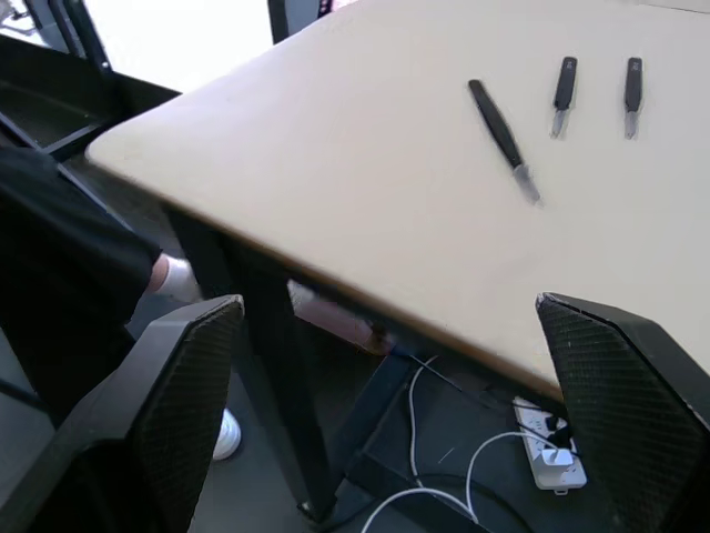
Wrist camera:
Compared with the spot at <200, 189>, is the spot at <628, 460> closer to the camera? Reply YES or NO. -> YES
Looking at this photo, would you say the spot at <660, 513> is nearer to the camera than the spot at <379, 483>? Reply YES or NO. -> YES
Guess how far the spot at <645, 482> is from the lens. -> Somewhere near 0.066 m.
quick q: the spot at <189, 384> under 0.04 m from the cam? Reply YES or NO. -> NO
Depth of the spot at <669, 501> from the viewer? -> Its depth is about 0.062 m.
